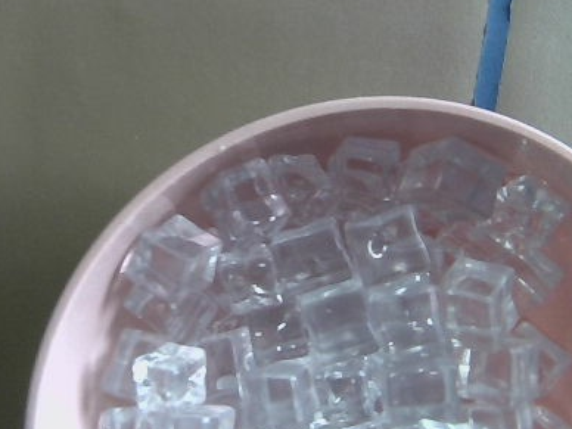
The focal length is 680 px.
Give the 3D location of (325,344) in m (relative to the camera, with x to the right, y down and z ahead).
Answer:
(0.013, 0.045, 0.240)

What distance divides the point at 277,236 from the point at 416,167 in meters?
0.053

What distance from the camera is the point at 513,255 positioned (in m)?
0.243

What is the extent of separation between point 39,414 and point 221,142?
9.3 centimetres

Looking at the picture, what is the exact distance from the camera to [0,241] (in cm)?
28.0

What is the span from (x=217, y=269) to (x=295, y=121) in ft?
0.231

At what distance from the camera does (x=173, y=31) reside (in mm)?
278

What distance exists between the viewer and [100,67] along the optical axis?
27.6 centimetres

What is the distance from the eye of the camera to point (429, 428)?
0.237 meters

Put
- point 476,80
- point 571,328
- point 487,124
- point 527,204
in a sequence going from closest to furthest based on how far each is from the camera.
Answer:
point 487,124
point 527,204
point 571,328
point 476,80

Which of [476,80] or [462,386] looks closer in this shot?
[462,386]

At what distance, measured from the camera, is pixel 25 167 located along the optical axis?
27.8 centimetres

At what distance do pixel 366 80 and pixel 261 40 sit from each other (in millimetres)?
48

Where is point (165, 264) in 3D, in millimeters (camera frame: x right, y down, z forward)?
(-40, 17, 226)

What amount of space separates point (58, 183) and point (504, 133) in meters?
0.177

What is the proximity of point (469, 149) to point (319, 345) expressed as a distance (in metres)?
0.083

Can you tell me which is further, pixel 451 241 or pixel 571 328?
pixel 571 328

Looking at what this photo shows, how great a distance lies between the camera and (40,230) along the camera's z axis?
28.2 cm

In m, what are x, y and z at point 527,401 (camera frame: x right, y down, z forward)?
(0.083, 0.065, 0.251)

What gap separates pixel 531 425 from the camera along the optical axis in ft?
0.831

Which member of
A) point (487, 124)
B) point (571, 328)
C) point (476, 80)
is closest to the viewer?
point (487, 124)

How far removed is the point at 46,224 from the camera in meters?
0.282
